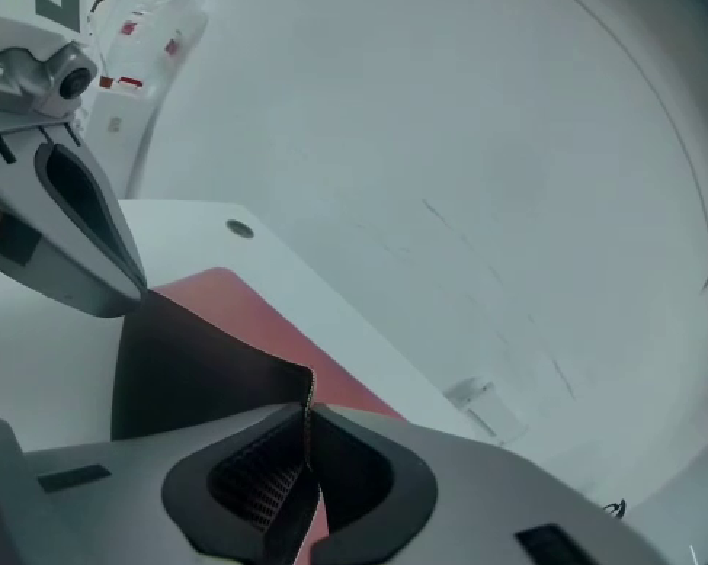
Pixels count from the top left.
the spot at pixel column 228, row 105 vs the spot at pixel column 198, row 225 farther: The spot at pixel column 228, row 105.
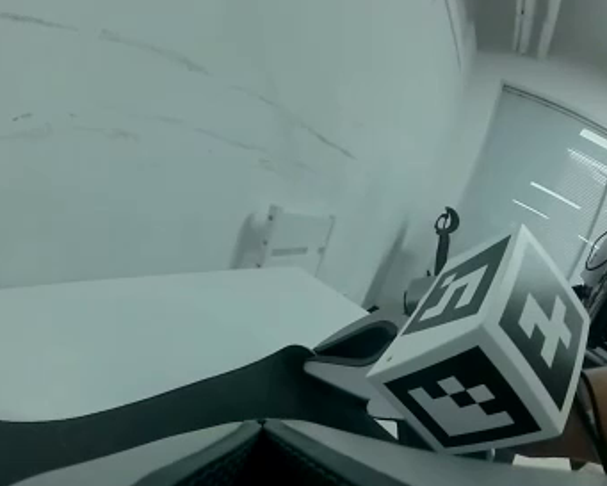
the spot at pixel column 100, row 292 vs the spot at pixel column 437, row 97 farther: The spot at pixel column 437, row 97.
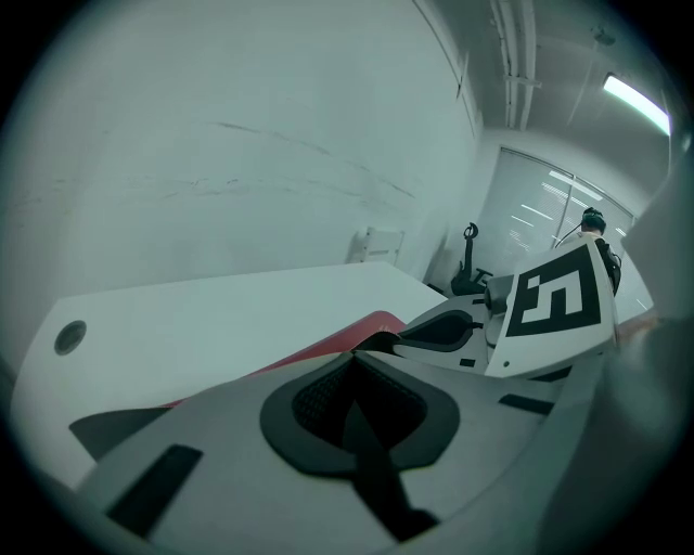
the spot at pixel column 274, row 196 vs the spot at pixel column 246, row 289 farther: The spot at pixel column 274, row 196.
